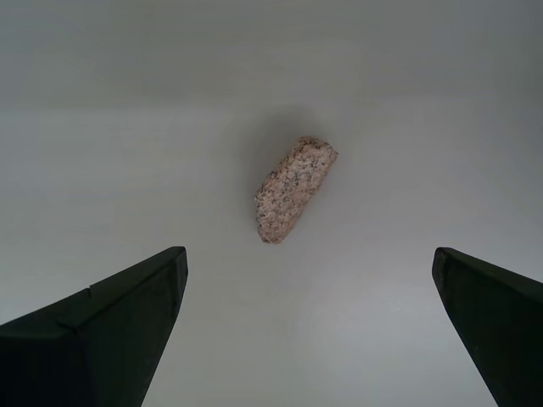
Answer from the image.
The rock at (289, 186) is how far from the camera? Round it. 17 cm
